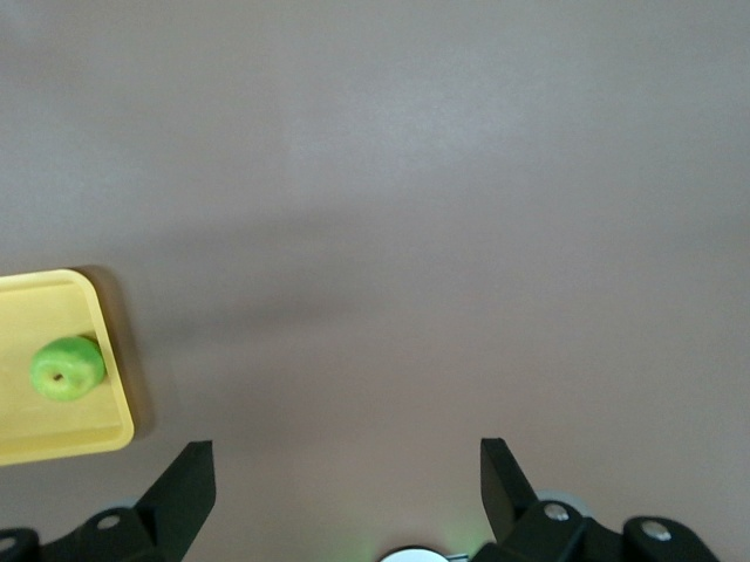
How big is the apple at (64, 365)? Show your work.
True size ≈ 7.7 cm
Endpoints: (56, 340), (76, 398)
Size in the image = √((76 − 56)² + (398 − 340)²) = 61 px
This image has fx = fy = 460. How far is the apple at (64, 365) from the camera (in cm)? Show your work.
Distance = focal length × true size / size in the image = 460 × 7.7 / 61 = 58.1 cm
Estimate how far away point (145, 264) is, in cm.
59.7
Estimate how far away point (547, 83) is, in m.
0.57
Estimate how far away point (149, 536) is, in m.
0.11
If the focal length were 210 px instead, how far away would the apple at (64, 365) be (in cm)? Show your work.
Distance = focal length × true size / size in the image = 210 × 7.7 / 61 = 26.5 cm
